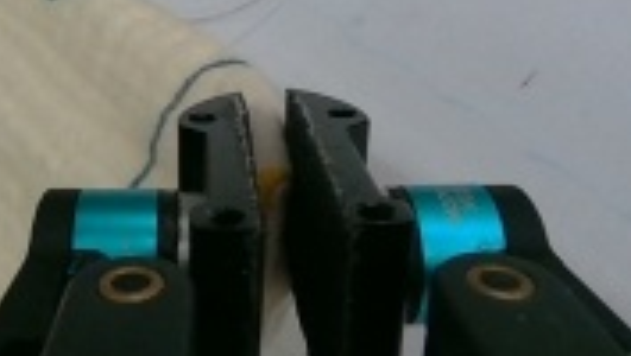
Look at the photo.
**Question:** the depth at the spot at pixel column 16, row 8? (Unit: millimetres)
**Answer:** about 162 millimetres

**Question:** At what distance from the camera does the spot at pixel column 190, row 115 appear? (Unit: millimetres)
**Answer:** about 98 millimetres

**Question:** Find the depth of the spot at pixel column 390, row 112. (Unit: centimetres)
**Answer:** about 16.4 centimetres

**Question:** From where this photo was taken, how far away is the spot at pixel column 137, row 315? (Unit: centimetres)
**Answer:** about 6.4 centimetres

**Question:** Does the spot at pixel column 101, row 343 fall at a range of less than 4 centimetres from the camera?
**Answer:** nope

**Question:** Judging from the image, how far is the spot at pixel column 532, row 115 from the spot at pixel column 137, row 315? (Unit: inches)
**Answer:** about 4.4 inches

